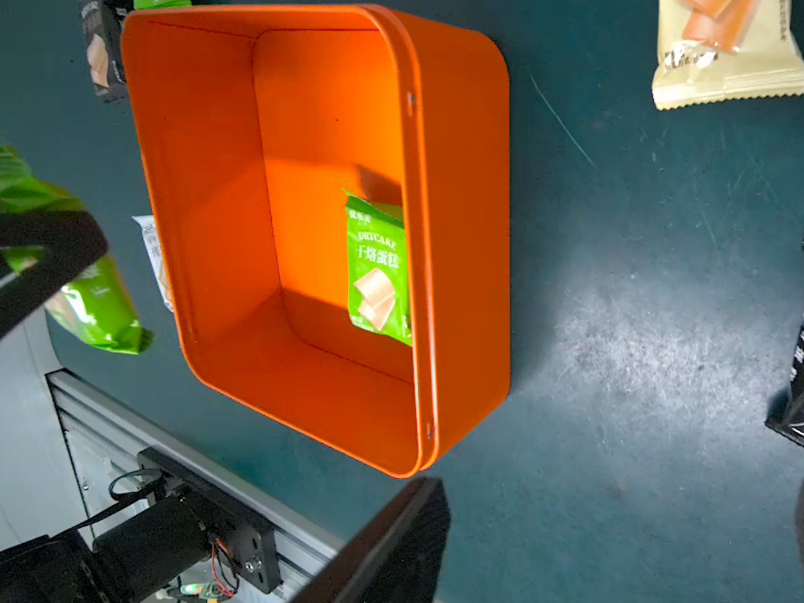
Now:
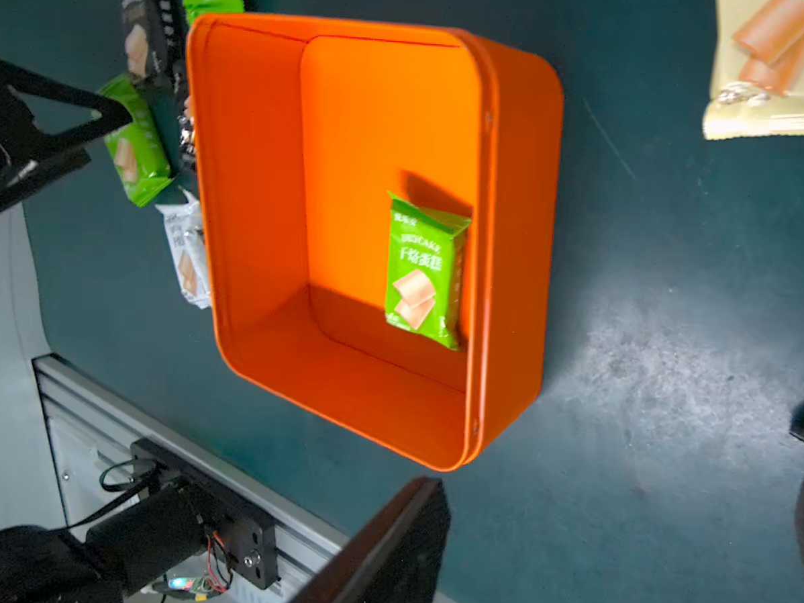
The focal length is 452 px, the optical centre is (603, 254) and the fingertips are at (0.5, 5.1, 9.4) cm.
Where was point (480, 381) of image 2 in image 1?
[429, 381]
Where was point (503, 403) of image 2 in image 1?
[462, 403]
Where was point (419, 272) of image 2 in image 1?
[378, 271]
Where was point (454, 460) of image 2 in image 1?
[411, 465]
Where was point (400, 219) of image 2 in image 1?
[355, 216]
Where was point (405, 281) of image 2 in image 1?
[365, 281]
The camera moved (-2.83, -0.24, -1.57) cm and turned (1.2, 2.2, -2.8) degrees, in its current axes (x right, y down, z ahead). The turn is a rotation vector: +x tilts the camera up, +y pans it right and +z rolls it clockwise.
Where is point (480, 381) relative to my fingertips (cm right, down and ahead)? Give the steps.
In image 1: (429, 381)
Lens distortion: small
With the camera's turn undone = (429, 381) rotated by (-1.2, -2.2, 2.8) degrees = (401, 384)
Parallax in x = 401 - 480 = -79 px
Pixels from centre = 401 - 603 = -202 px
Depth = (focal length · move right - pixels from centre · move ahead) / parallax = (452 · (-2.83) - (-202) · (-1.57)) / (-79) = (-1279.16 - 317.14) / (-79) = -1596.3 / (-79) = 20.2 cm
Right of the camera ≈ -5.6 cm
Down from the camera ≈ 5.3 cm
From the fingertips = (right, down, depth) - fingertips = (-5.6, 5.3, 20.2) - (0.5, 5.1, 9.4) = (-6.1, 0.2, 10.8) cm
Would closing now pinch that exact spot? no
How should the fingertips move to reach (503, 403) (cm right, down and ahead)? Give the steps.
In image 1: (462, 403)
Lens distortion: small
With the camera's turn undone = (462, 403) rotated by (-1.2, -2.2, 2.8) degrees = (434, 408)
Parallax in x = 434 - 503 = -69 px
Pixels from centre = 434 - 603 = -169 px
Depth = (focal length · move right - pixels from centre · move ahead) / parallax = (452 · (-2.83) - (-169) · (-1.57)) / (-69) = (-1279.16 - 265.33) / (-69) = -1544.49 / (-69) = 22.4 cm
Right of the camera ≈ -5.0 cm
Down from the camera ≈ 6.9 cm
From the fingertips = (right, down, depth) - fingertips = (-5.0, 6.9, 22.4) - (0.5, 5.1, 9.4) = (-5.5, 1.8, 13.0) cm
Would closing now pinch that exact spot? no
